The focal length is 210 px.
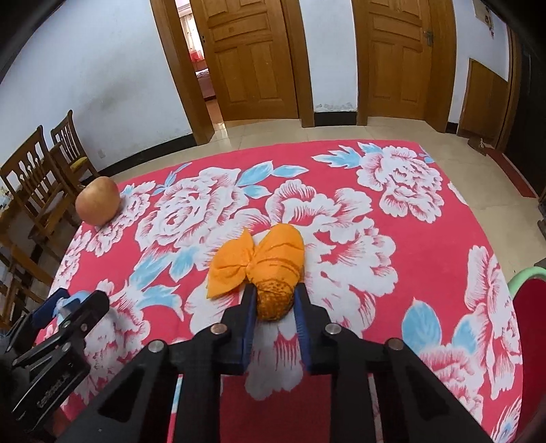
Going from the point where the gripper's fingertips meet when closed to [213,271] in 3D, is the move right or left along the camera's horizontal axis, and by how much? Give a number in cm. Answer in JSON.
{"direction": "left", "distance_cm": 4.3}

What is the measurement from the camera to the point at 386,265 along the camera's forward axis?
13.3cm

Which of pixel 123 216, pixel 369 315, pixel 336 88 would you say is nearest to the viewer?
pixel 369 315

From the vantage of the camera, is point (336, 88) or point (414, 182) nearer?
point (414, 182)

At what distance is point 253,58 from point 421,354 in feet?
6.349

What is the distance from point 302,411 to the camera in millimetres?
85

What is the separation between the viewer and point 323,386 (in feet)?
0.305

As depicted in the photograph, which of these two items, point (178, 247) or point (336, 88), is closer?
point (178, 247)

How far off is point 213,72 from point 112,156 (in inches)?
50.82

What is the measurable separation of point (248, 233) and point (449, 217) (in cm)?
18.5

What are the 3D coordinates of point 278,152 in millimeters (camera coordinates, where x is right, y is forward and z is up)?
(6, 244, 103)

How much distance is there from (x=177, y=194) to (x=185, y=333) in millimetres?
165

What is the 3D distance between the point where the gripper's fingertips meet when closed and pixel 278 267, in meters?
0.021

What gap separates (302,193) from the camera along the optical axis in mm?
191

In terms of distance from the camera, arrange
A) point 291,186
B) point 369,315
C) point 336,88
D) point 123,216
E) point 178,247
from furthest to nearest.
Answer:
point 336,88
point 123,216
point 291,186
point 178,247
point 369,315

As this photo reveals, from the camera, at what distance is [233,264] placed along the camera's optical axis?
0.446ft

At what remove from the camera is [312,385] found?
0.094 meters

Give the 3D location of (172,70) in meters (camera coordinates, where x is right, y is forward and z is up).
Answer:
(-0.740, 1.028, 1.221)

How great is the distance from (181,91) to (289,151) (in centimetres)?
155.3

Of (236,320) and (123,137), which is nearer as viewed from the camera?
(236,320)

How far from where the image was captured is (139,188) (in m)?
0.262

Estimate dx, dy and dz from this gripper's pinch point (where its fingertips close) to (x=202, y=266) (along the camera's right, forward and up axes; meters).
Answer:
(-0.057, 0.028, 0.013)

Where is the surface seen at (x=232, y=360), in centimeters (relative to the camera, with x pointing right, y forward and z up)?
(-1.5, 6.7, -4.5)

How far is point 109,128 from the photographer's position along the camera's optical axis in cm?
129.7

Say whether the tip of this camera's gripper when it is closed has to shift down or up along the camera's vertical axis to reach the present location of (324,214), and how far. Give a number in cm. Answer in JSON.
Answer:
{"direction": "up", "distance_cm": 5.5}

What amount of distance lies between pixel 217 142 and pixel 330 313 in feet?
5.674

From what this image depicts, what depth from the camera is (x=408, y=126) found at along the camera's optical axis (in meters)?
1.394
